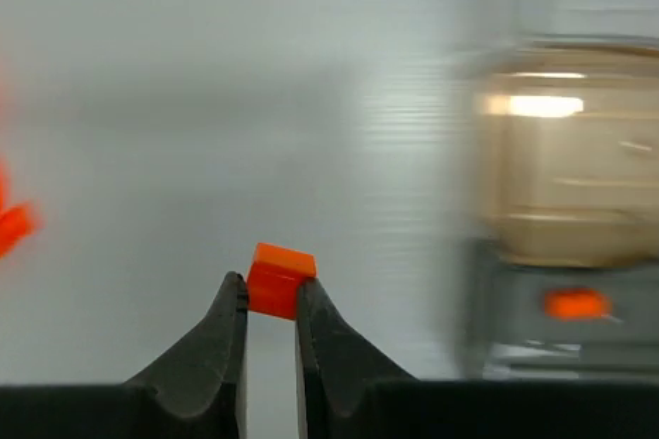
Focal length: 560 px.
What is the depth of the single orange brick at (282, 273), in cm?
15.0
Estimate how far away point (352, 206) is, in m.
0.272
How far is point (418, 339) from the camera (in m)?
0.281
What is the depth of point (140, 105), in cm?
27.2
